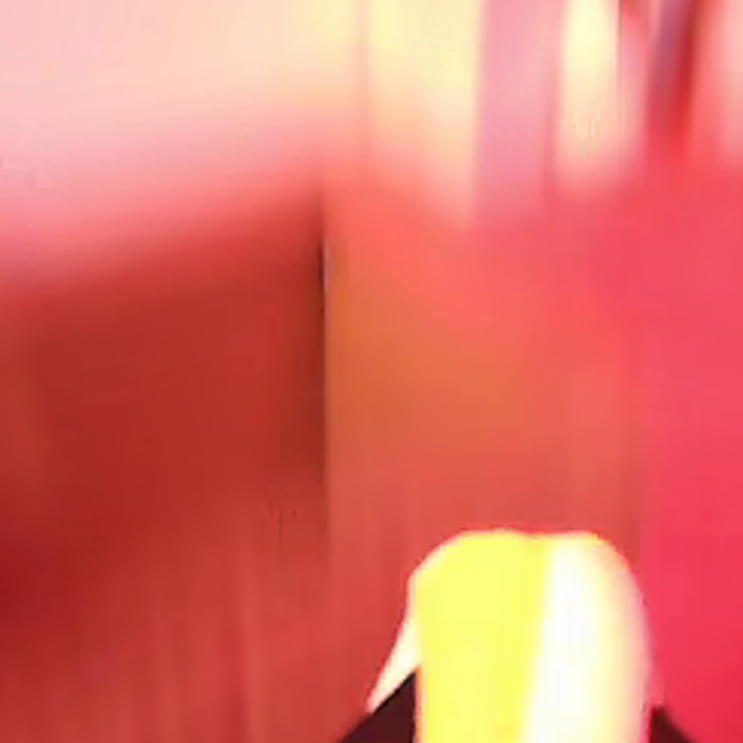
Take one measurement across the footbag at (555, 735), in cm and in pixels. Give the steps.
Actual size ~ 1.5 cm
Edges: (416, 735), (644, 735)
Apparent size = 644 - 416 = 228 px
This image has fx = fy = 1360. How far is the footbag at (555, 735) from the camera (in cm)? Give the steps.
Depth = focal length * actual size / apparent size = 1360 * 1.5 / 228 = 8.9 cm
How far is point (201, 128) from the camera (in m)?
0.693
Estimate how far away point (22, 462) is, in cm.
29.6
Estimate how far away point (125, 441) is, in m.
0.311
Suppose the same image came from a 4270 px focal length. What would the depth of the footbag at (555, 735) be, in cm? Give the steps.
Depth = focal length * actual size / apparent size = 4270 * 1.5 / 228 = 28.1 cm
